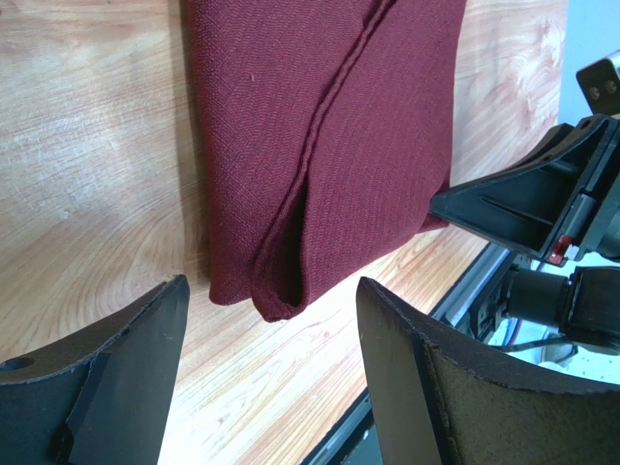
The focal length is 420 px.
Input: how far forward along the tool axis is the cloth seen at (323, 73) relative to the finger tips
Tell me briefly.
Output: Still 12 centimeters.
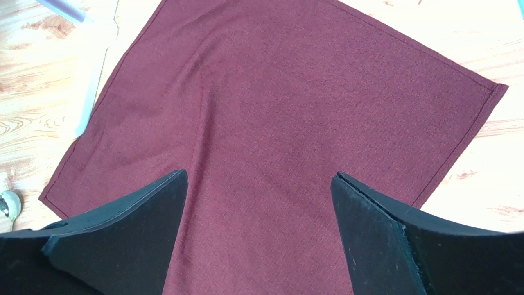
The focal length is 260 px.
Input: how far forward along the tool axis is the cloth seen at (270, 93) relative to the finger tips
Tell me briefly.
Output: Still 21 centimeters.
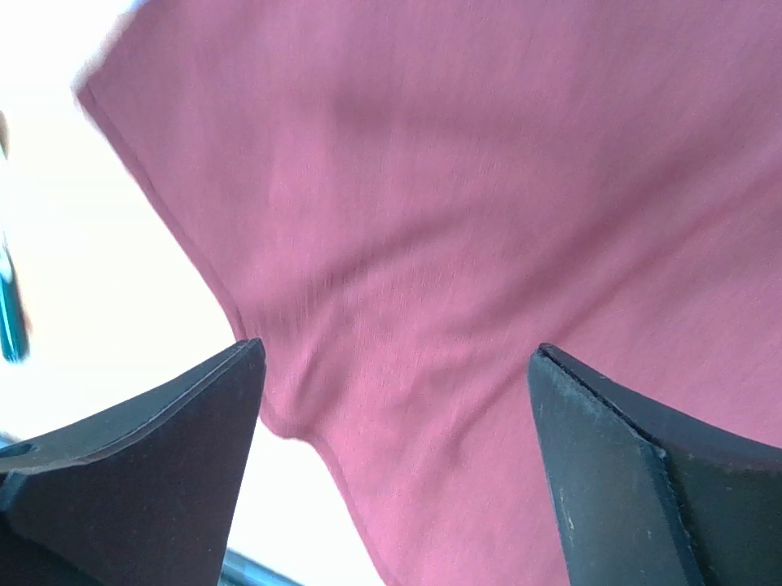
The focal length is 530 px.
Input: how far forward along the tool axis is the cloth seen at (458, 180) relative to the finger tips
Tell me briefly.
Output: Still 10 centimeters.
